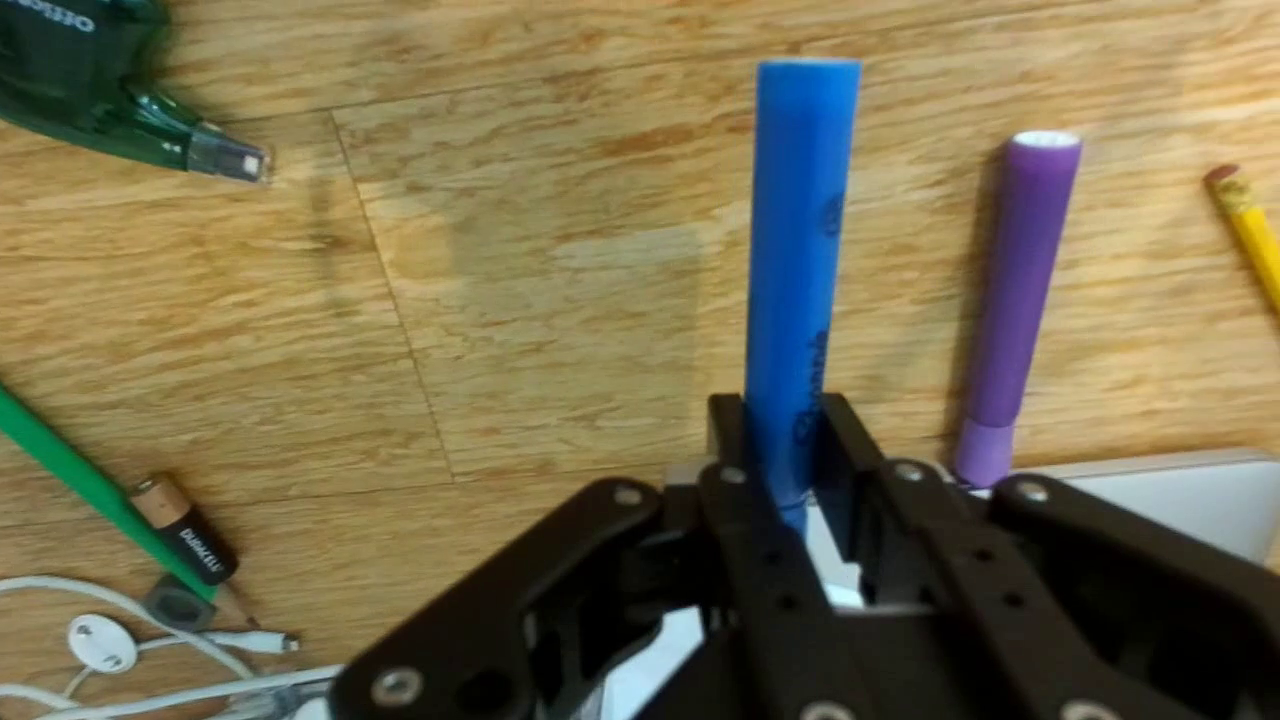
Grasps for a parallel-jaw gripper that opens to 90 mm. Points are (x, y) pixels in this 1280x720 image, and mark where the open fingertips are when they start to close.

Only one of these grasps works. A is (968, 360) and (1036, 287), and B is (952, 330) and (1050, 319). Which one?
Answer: B

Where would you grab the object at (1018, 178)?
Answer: [[941, 330], [1061, 322]]

